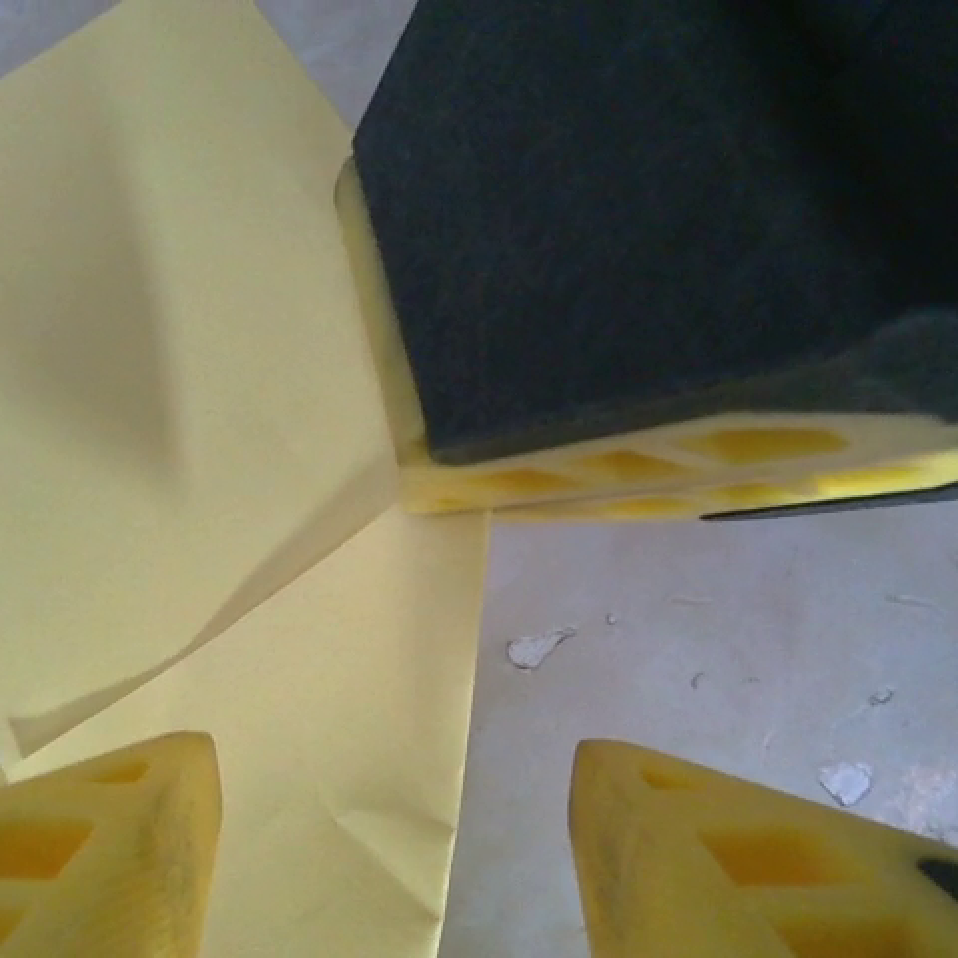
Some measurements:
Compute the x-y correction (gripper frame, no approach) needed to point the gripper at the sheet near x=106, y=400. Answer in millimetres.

Left by 48 millimetres / up by 28 millimetres.

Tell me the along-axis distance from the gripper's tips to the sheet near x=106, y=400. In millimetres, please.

Around 52 millimetres.

